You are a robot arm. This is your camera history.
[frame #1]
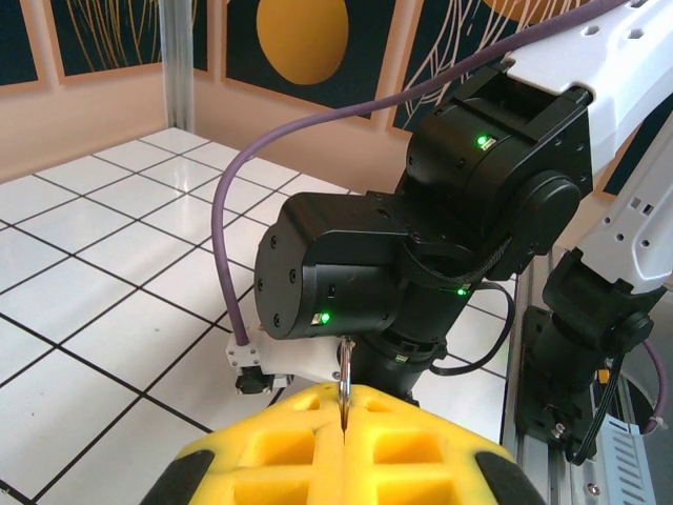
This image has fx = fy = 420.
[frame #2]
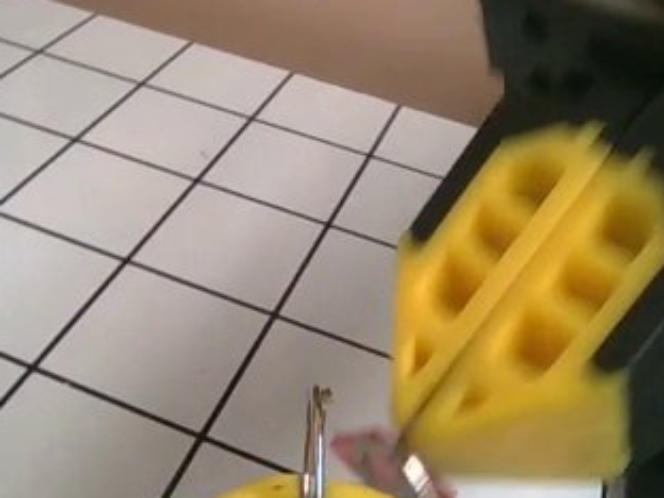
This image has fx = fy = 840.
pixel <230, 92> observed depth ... 70 centimetres.
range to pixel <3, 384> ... 43 centimetres.
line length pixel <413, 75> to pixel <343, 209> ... 23 centimetres.
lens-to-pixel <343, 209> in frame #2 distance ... 60 centimetres.
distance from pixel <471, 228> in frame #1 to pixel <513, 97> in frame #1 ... 7 centimetres.
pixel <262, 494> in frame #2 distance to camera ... 9 centimetres.
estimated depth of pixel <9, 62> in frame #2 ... 68 centimetres.
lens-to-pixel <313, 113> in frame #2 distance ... 69 centimetres.
